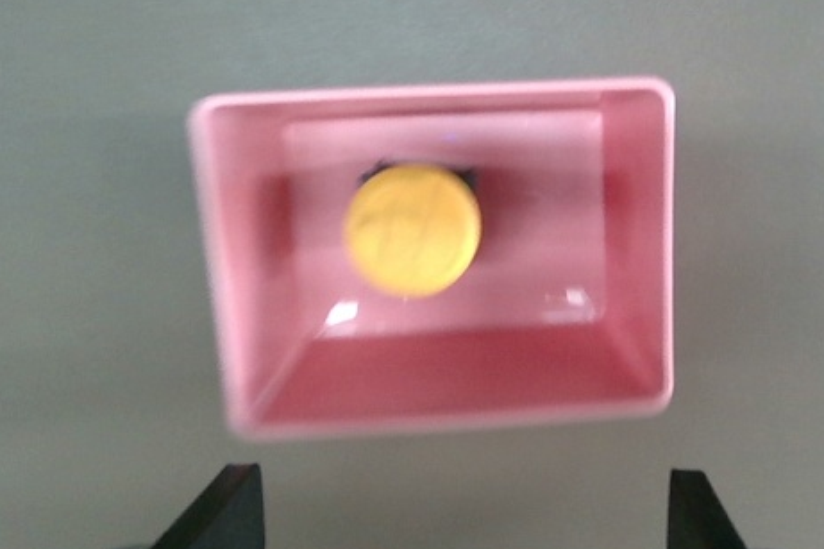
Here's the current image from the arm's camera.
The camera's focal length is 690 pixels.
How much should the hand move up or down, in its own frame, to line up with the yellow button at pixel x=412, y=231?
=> 5.5cm up
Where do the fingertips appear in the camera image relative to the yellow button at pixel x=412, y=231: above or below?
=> below
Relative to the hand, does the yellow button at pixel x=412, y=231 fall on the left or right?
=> left
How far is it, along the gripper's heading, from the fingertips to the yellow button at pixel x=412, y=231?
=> approx. 5.0cm
